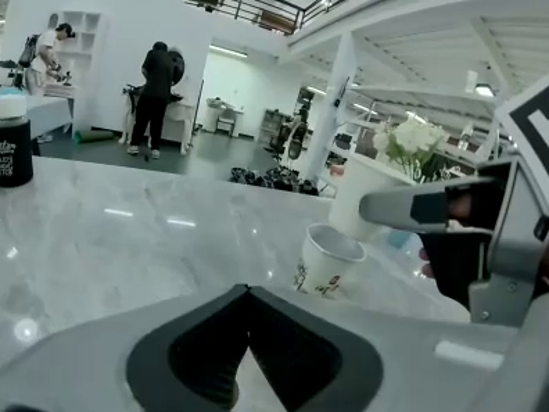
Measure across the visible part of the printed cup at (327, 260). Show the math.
True size ~ 6.1 cm
Endpoints: (301, 254), (354, 267)
Size in the image = sqrt((354 - 301)**2 + (267 - 254)**2) = 55 px
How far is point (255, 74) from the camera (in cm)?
502.0
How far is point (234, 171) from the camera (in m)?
2.69
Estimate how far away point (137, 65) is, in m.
2.75
